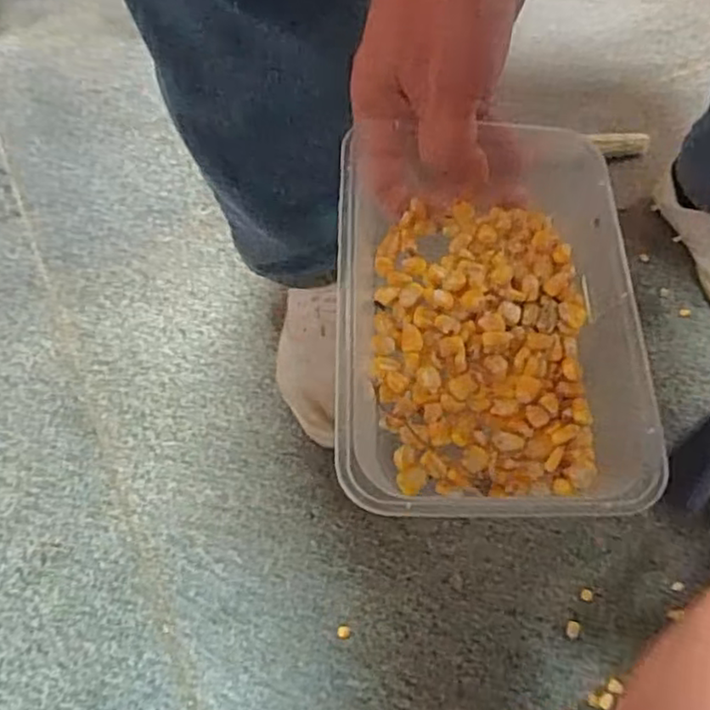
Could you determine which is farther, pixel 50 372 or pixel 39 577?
pixel 50 372

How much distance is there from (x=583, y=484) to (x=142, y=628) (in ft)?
1.275

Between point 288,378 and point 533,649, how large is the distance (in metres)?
0.297

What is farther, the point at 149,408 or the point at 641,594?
the point at 149,408

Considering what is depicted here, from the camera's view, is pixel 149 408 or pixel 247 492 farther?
pixel 149 408

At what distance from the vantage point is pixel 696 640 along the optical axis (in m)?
0.226

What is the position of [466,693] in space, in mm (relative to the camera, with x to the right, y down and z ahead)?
(77, 232, 447)

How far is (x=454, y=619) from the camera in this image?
480 mm

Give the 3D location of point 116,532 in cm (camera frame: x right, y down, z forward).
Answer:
(-18.7, 14.2, 55.2)

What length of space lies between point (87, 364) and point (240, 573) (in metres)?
0.273

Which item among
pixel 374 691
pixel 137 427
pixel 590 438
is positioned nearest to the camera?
pixel 590 438

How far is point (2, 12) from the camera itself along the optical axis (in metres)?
1.168

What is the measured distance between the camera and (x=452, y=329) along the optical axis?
25.8cm

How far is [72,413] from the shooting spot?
633 millimetres

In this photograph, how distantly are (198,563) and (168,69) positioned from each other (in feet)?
1.145

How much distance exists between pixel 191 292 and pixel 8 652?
366mm

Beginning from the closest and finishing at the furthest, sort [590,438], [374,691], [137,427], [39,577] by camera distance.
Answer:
[590,438], [374,691], [39,577], [137,427]

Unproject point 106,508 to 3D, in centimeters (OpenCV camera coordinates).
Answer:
(-20.0, 12.6, 56.7)

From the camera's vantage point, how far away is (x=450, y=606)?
48.6cm

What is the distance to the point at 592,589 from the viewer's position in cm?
48.1

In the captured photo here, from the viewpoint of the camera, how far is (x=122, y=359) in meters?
0.668

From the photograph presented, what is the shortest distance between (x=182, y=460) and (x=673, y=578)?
410 mm

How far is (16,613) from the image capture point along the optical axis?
518 millimetres
